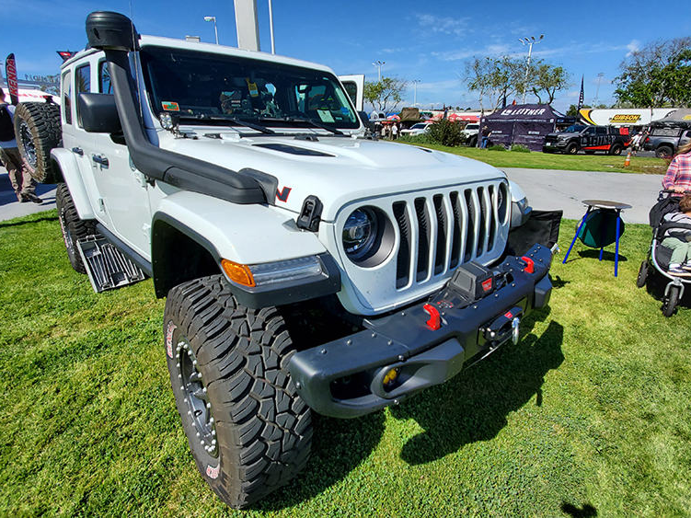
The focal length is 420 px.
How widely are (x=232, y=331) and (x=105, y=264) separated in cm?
298

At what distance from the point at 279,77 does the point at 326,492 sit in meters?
2.86

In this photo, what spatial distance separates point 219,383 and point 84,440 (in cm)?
121

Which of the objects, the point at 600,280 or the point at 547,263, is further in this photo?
the point at 600,280

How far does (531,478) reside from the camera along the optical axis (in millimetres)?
2113

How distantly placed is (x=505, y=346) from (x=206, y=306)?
2328 millimetres

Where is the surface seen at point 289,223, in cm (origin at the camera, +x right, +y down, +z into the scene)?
(-23, -15, 176)

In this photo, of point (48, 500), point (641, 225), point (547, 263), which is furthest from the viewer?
point (641, 225)

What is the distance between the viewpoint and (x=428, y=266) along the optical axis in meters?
2.05

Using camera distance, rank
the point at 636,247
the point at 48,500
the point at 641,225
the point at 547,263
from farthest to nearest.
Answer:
the point at 641,225 > the point at 636,247 > the point at 547,263 > the point at 48,500

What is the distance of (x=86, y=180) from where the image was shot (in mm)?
3829

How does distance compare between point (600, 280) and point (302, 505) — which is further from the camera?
point (600, 280)

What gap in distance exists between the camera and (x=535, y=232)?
310 centimetres

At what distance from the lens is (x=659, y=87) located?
4176 centimetres

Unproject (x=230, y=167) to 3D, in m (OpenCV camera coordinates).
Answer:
(-0.58, -0.46, 2.13)

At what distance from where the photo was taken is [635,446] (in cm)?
231

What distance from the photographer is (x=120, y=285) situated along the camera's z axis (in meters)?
4.10

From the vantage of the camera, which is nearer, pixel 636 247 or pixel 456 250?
pixel 456 250

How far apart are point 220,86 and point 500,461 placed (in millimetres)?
2940

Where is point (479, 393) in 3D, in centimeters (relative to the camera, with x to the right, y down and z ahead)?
(87, 87, 272)

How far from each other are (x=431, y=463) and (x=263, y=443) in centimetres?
99

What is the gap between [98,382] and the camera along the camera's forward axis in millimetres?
2773

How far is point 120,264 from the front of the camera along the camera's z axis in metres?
4.16
